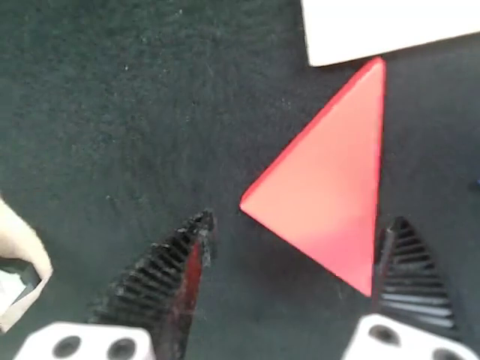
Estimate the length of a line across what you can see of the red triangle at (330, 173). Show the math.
Real size ≈ 4.1 cm
Opposite edges: (267, 169), (378, 177)
Size in pixels = √((378 - 267)² + (177 - 169)²) = 111 px
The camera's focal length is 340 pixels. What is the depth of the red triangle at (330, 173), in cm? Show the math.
Distance = focal length · real size / size in pixels = 340 · 4.1 / 111 = 12.6 cm
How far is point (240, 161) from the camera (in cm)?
13.2
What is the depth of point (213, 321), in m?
0.177
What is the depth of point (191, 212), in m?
0.145
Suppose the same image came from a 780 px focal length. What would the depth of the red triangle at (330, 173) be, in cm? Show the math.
Distance = focal length · real size / size in pixels = 780 · 4.1 / 111 = 28.8 cm
